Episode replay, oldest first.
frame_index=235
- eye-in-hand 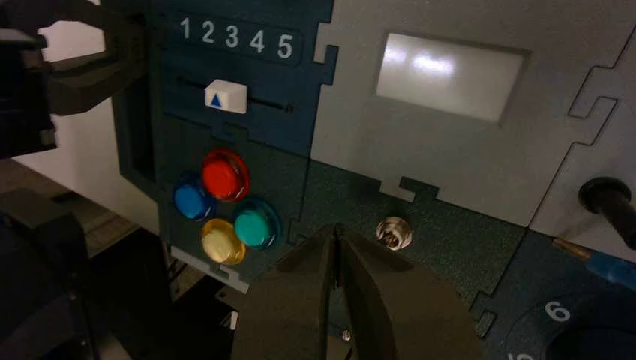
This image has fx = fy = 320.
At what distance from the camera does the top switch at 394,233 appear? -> 15.0 cm
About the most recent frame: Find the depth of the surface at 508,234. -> 13.2 cm
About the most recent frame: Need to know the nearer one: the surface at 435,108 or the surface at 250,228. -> the surface at 435,108
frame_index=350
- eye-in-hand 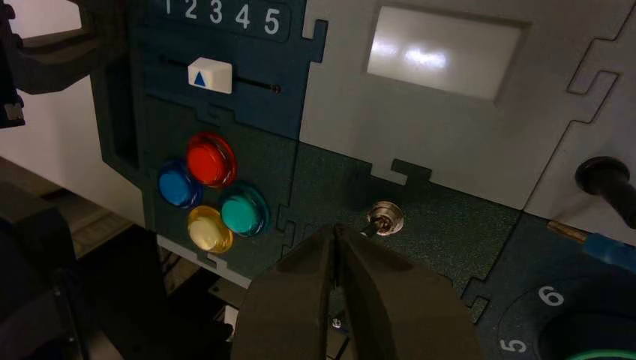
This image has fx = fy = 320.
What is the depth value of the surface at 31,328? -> 25.9 cm
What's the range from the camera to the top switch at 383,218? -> 14.6 cm
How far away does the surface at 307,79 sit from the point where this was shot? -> 14.2 cm
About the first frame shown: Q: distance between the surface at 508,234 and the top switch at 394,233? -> 4.7 cm
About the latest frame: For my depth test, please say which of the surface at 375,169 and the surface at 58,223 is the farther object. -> the surface at 58,223
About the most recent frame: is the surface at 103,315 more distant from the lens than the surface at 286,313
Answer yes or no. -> yes
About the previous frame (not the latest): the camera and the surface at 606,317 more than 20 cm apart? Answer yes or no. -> no
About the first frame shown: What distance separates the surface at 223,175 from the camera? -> 17.8 cm
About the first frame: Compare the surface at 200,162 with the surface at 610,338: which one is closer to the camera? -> the surface at 610,338
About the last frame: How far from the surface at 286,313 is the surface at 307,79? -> 10.3 cm
